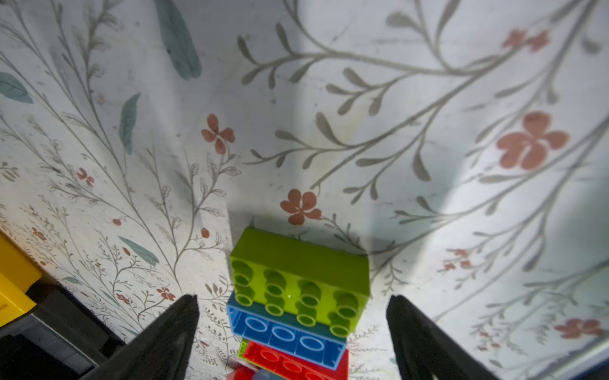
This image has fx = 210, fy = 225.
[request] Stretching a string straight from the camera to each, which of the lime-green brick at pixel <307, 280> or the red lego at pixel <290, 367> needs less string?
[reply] the lime-green brick
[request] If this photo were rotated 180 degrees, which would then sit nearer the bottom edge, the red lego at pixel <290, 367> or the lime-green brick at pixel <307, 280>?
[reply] the lime-green brick
